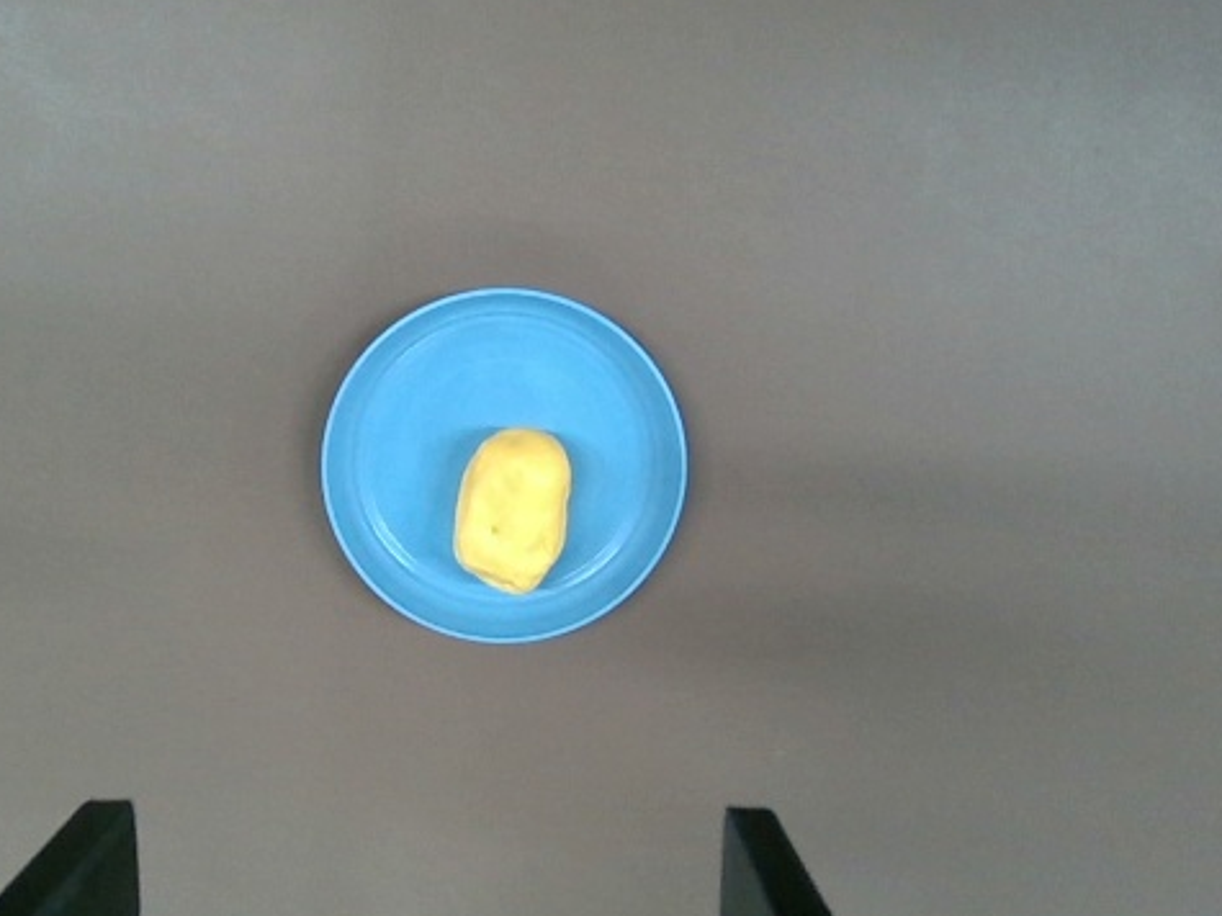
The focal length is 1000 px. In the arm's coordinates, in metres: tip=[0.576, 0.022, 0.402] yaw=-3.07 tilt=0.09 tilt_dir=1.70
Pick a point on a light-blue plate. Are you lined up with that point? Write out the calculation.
Light-blue plate: at (479, 364)
Where the gripper would land: (474, 424)
Offset right in the image: about 0.003 m
Offset up in the image: about 0.034 m
Image right, in the arm's axes = (cos(yaw), sin(yaw)) = (cos(-3.07), sin(-3.07)) = (-0.997, -0.072)
Image up, in the arm's axes = (-sin(yaw), cos(yaw)) = (0.072, -0.997)
Move = offset right * image right + offset up * image up = 0.003 * (-0.997, -0.072) + 0.034 * (0.072, -0.997) = (-0.001, -0.034) m
Target = tip + move = (0.576, 0.022) + (-0.001, -0.034) = (0.575, -0.012) m
Distance to move = sqrt((-0.001)^2 + (-0.034)^2) = 0.034 m
Lined up (within 0.02 m)? 0.034 >= 0.02, so no
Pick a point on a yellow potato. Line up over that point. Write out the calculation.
Yellow potato: at (518, 474)
Where the gripper would land: (474, 424)
Offset right in the image: about 0.023 m
Offset up in the image: about -0.020 m
Image right, in the arm's axes = (cos(yaw), sin(yaw)) = (cos(-3.07), sin(-3.07)) = (-0.997, -0.072)
Image up, in the arm's axes = (-sin(yaw), cos(yaw)) = (0.072, -0.997)
Move = offset right * image right + offset up * image up = 0.023 * (-0.997, -0.072) + (-0.020) * (0.072, -0.997) = (-0.024, 0.018) m
Target = tip + move = (0.576, 0.022) + (-0.024, 0.018) = (0.552, 0.040) m
Distance to move = sqrt((-0.024)^2 + 0.018^2) = 0.030 m
Lined up before moving (within 0.02 m)? 0.030 >= 0.02, so no
